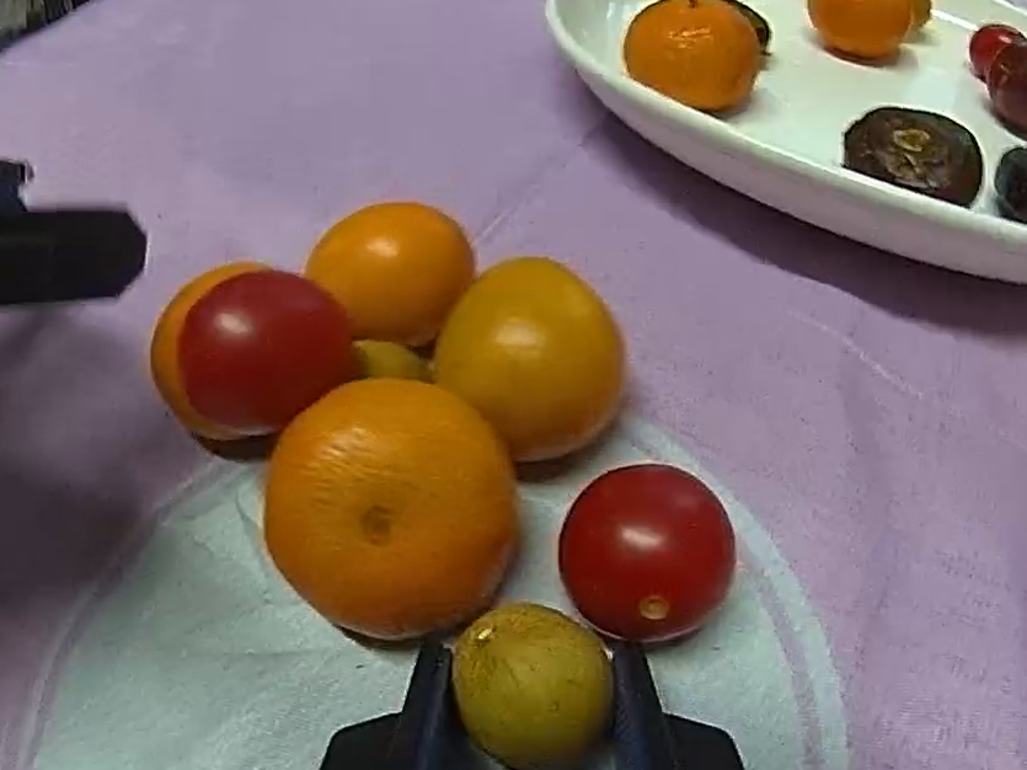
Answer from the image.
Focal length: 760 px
Operator: Someone meant to say 'the left one' of the red tomato at column 648, row 543 and the orange at column 389, row 503, as the camera sees them, but said 'the right one' by mistake. Which did they intend, the red tomato at column 648, row 543 or the orange at column 389, row 503?
Robot: The orange.
Operator: When adding a border on one side to centre the white oval plate at column 806, row 75, which side gets the border, right or left?
Robot: Right.
Operator: If the arm slides the red tomato at column 648, row 543 to the left in the image, does that move it away from or toward the orange at column 389, row 503?
Robot: Toward.
